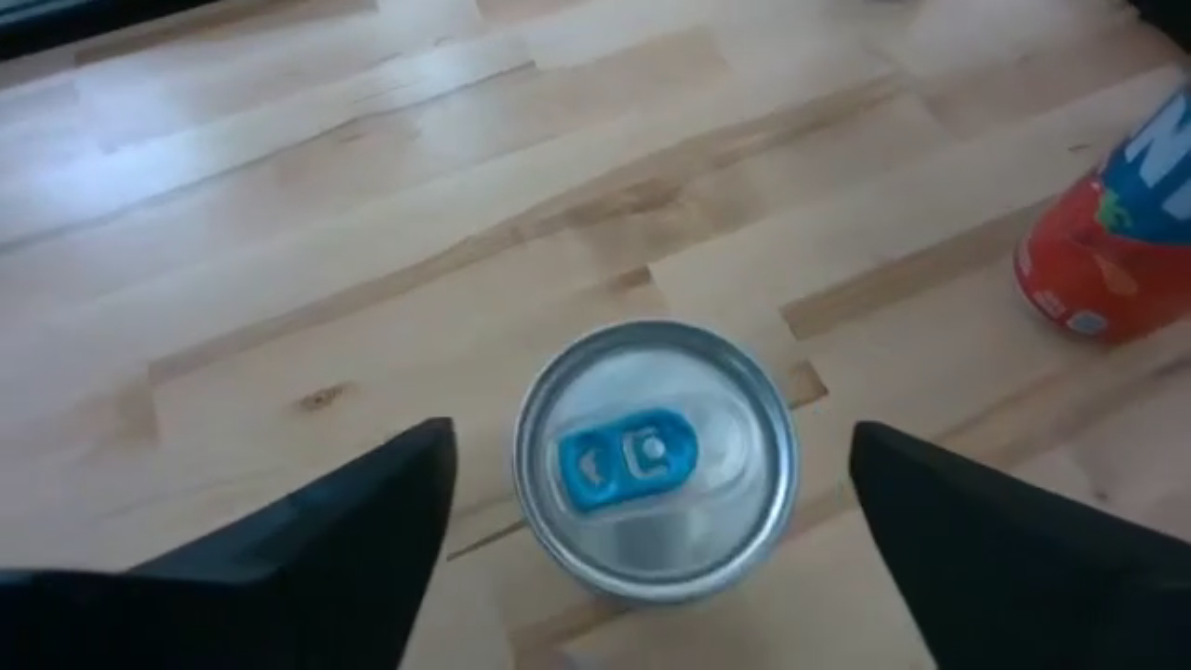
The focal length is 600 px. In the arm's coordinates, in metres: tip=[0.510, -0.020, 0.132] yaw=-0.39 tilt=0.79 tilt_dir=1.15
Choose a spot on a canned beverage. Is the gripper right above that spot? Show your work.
Canned beverage: at (667, 533)
Spot straight below the gripper: (632, 502)
Gap right in the picture ≈ 0.008 m
Gap up in the picture ≈ -0.007 m
Picture right, in the arm's axes = (cos(yaw), sin(yaw)) = (cos(-0.39), sin(-0.39)) = (0.925, -0.380)
Picture up, in the arm's axes = (-sin(yaw), cos(yaw)) = (0.380, 0.925)
Move = gap right * picture right + gap up * picture up = 0.008 * (0.925, -0.380) + (-0.007) * (0.380, 0.925) = (0.005, -0.010) m
Target = tip + move = (0.510, -0.020) + (0.005, -0.010) = (0.515, -0.030) m
Distance to move = sqrt(0.005^2 + (-0.010)^2) = 0.011 m
Lined up (within 0.02 m)? 0.011 < 0.02, so yes
